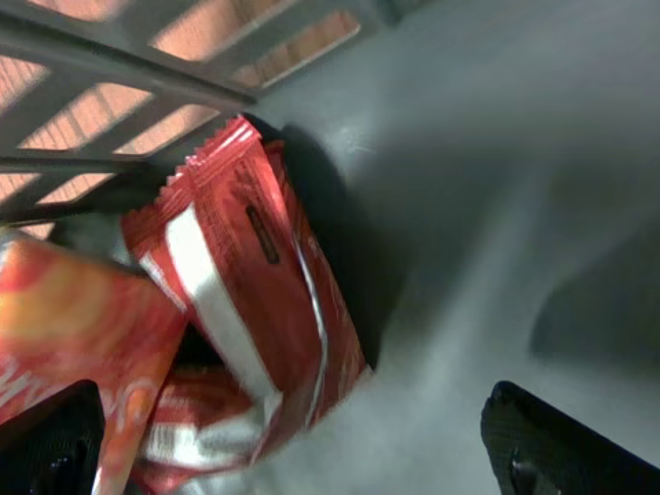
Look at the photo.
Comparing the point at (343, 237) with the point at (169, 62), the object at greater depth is the point at (343, 237).
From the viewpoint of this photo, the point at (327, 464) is 5.6 inches away.
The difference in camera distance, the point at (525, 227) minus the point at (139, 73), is 1.5 inches.
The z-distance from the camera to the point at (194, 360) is 4.7 inches.
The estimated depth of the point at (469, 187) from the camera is 4.3 inches.
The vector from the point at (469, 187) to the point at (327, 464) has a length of 3.8 inches.
